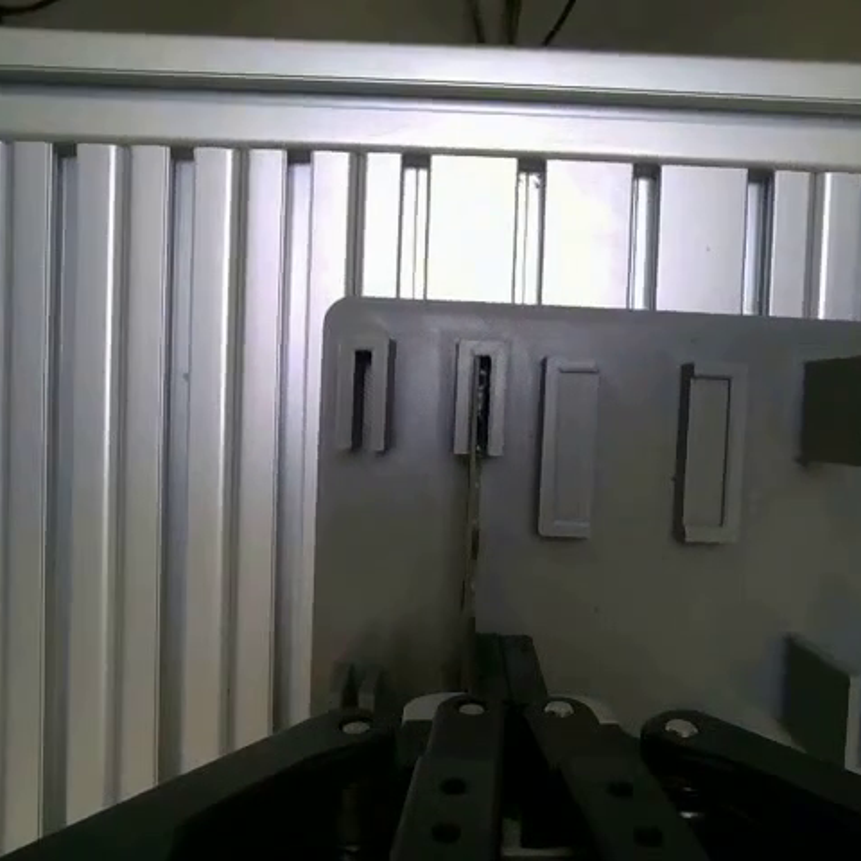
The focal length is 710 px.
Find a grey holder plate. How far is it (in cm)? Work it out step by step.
Position in the image: (664, 537)
Endpoints: (637, 724), (659, 314)
Apparent span = √((659 - 637)² + (724 - 314)²) = 411 px
Physical span ≈ 13.9 cm
Distance from the camera = focal length × physical span / apparent span = 710 × 13.9 / 411 = 24.0 cm
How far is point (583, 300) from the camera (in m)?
0.24
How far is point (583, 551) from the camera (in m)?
0.24
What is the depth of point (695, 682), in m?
0.24
